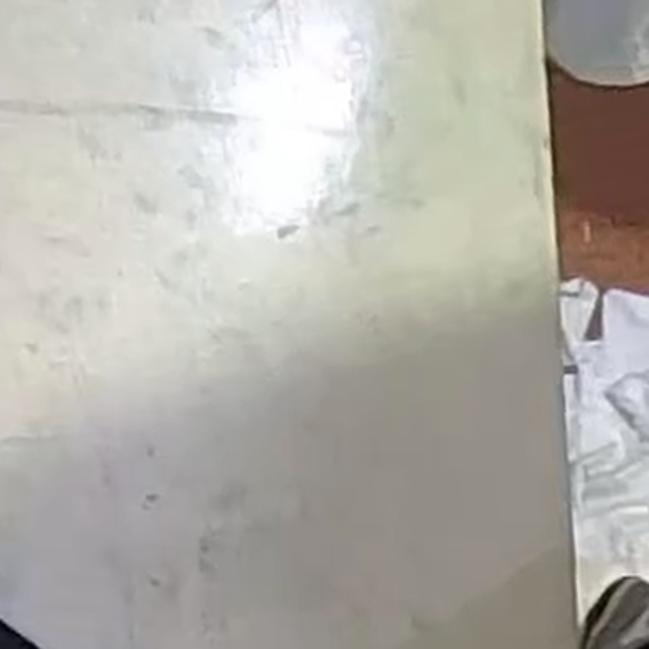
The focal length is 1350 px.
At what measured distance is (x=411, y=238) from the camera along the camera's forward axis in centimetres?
53.5

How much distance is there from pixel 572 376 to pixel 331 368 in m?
0.940

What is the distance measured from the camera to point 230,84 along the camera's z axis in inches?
22.40

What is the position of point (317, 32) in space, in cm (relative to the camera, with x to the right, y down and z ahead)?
(-0.3, -12.6, 58.2)

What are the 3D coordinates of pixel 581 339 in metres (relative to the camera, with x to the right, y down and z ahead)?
(0.270, 0.016, 1.440)

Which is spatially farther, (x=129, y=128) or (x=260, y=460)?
(x=129, y=128)

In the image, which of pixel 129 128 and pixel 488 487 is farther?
pixel 129 128

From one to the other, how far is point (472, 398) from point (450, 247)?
6.6 cm

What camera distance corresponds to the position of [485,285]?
531 mm

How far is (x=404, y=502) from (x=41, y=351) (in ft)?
0.490

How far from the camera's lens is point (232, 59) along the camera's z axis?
57.5cm

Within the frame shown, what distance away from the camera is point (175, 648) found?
1.502 ft

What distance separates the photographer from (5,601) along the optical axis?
18.35 inches

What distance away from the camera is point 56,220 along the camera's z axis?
53.6 centimetres

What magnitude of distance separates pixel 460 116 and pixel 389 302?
9.6 cm

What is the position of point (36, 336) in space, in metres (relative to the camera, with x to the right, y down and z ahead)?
(-0.111, 0.005, 0.513)

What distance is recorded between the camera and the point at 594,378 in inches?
55.93

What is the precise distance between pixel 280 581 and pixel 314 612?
0.016 meters

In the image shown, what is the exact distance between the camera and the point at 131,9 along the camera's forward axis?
59.1 cm
